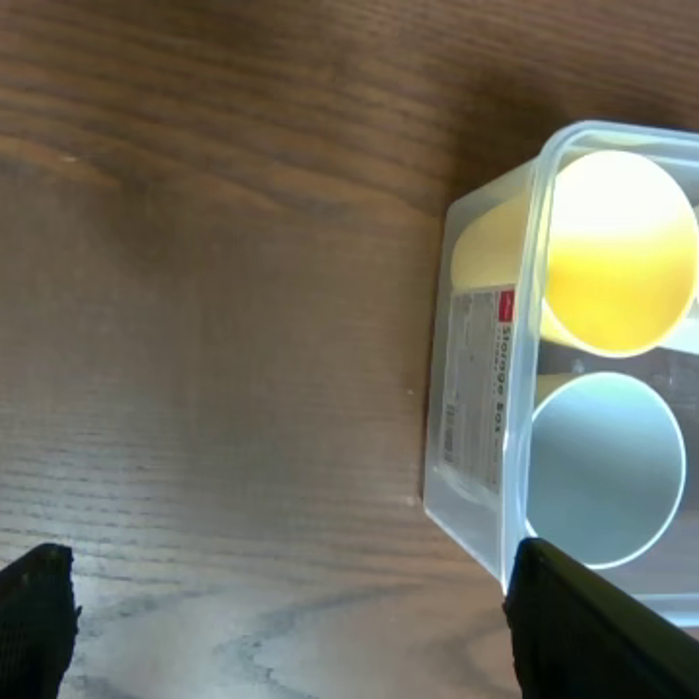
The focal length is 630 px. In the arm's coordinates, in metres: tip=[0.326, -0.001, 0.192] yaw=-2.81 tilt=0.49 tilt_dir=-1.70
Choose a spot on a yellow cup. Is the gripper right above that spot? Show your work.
Yellow cup: pixel (620, 265)
Spot straight below the gripper: (180, 421)
Offset right in the image ~ 0.171 m
Offset up in the image ~ 0.070 m
Image right, in the arm's axes = (cos(yaw), sin(yaw)) = (cos(-2.81), sin(-2.81)) = (-0.946, -0.326)
Image up, in the arm's axes = (-sin(yaw), cos(yaw)) = (0.326, -0.946)
Move = offset right * image right + offset up * image up = 0.171 * (-0.946, -0.326) + 0.070 * (0.326, -0.946) = (-0.139, -0.122) m
Goal = tip + move = (0.326, -0.001) + (-0.139, -0.122) = (0.187, -0.123) m
Distance to move = sqrt((-0.139)**2 + (-0.122)**2) = 0.185 m
Lined up (within 0.02 m)? 0.185 >= 0.02, so no
